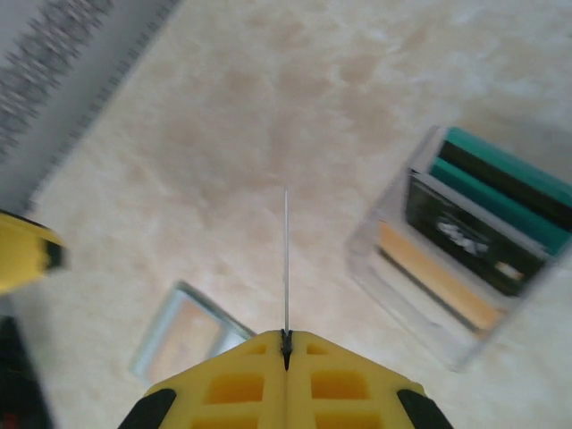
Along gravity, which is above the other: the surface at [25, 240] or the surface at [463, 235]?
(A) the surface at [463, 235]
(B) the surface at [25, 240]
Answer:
(B)
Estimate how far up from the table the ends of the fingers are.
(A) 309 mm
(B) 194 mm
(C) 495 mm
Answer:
(B)
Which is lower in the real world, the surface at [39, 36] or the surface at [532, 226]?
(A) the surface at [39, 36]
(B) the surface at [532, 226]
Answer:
(B)
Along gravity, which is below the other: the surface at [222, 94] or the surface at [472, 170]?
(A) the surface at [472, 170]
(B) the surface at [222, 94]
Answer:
(B)
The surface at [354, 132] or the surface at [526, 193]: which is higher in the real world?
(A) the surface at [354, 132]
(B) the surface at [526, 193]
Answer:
(B)
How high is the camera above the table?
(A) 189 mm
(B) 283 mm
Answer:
(B)
